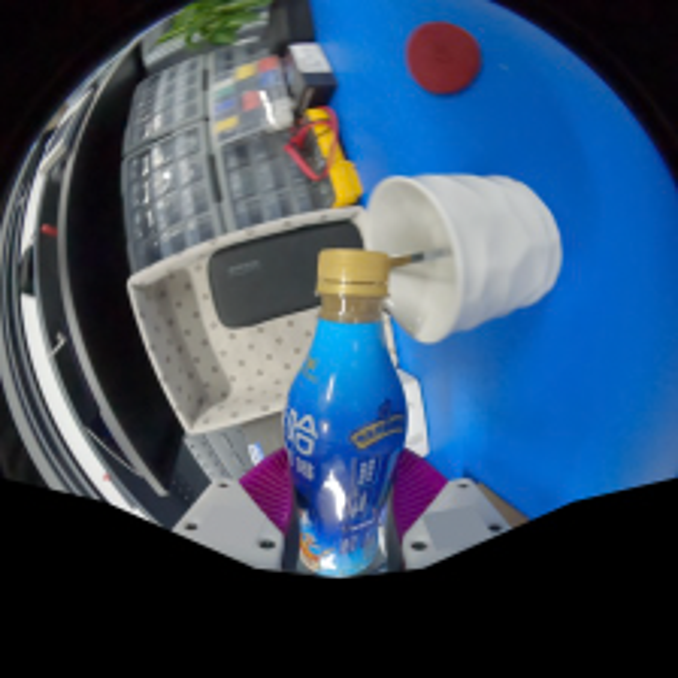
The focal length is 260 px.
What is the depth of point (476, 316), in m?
0.105
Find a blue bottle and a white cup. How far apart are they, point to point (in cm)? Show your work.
Blue bottle: pixel (346, 407), depth ≈ 8.6 cm
White cup: pixel (503, 243), depth ≈ 9.1 cm
Difference in the image plane ≈ 9.2 cm
Depth difference = 9.1 - 8.6 = 0.5 cm
Distance = √(difference in the image plane² + depth difference²) = √(9.2² + 0.5²) = 9.2 cm
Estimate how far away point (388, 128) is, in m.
0.207
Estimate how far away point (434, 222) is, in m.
0.136
